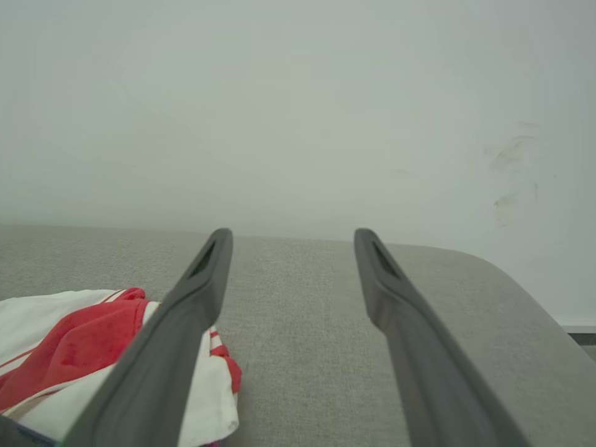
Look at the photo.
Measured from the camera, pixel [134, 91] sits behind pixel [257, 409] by 312 mm.
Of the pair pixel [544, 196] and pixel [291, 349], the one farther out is pixel [544, 196].
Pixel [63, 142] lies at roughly 570 mm from the camera.
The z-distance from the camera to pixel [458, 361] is 62 mm.
